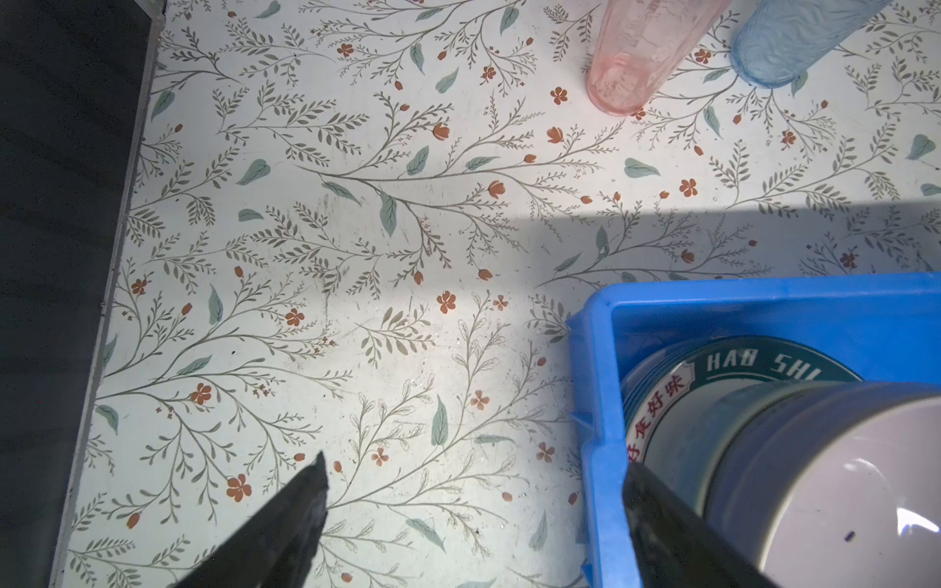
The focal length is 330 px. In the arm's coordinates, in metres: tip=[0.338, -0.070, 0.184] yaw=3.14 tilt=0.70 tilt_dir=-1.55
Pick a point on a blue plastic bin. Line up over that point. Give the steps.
Blue plastic bin: pixel (606, 407)
Going straight down, the gripper lands at: (471, 416)
Gap right in the picture ≈ 0.069 m
Gap up in the picture ≈ 0.013 m
Picture right, in the arm's axes = (cos(yaw), sin(yaw)) = (cos(3.14), sin(3.14)) = (-1.000, 0.002)
Picture up, in the arm's axes = (-sin(yaw), cos(yaw)) = (-0.002, -1.000)
Move = gap right · picture right + gap up · picture up = 0.069 · (-1.000, 0.002) + 0.013 · (-0.002, -1.000) = (-0.069, -0.013) m
Goal = tip + move = (0.338, -0.070) + (-0.069, -0.013) = (0.269, -0.083) m
Length of the move = √((-0.069)² + (-0.013)²) = 0.070 m
Lined up to begin with (within 0.02 m)? 0.070 ≥ 0.02, so no
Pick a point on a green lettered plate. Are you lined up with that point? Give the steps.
Green lettered plate: pixel (763, 364)
Going straight down, the gripper lands at: (471, 416)
Gap right in the picture ≈ 0.198 m
Gap up in the picture ≈ 0.034 m
Picture right, in the arm's axes = (cos(yaw), sin(yaw)) = (cos(3.14), sin(3.14)) = (-1.000, 0.002)
Picture up, in the arm's axes = (-sin(yaw), cos(yaw)) = (-0.002, -1.000)
Move = gap right · picture right + gap up · picture up = 0.198 · (-1.000, 0.002) + 0.034 · (-0.002, -1.000) = (-0.198, -0.034) m
Goal = tip + move = (0.338, -0.070) + (-0.198, -0.034) = (0.140, -0.104) m
Length of the move = √((-0.198)² + (-0.034)²) = 0.201 m
Lined up (within 0.02 m)? 0.201 ≥ 0.02, so no
